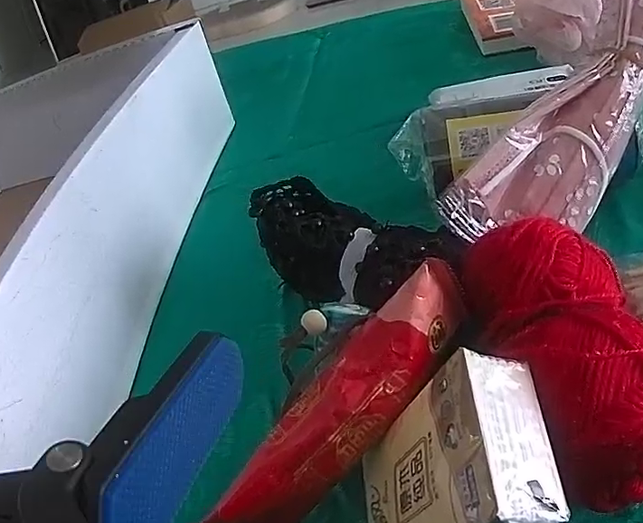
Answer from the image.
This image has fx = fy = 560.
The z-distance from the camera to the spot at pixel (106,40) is 273 centimeters.
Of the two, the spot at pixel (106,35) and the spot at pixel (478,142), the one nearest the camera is the spot at pixel (478,142).
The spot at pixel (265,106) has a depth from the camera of 48 centimeters.
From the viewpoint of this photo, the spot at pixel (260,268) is 32 centimeters away.
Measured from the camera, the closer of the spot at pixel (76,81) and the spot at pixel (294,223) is the spot at pixel (294,223).
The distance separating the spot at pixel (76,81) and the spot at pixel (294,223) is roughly 34 centimeters.
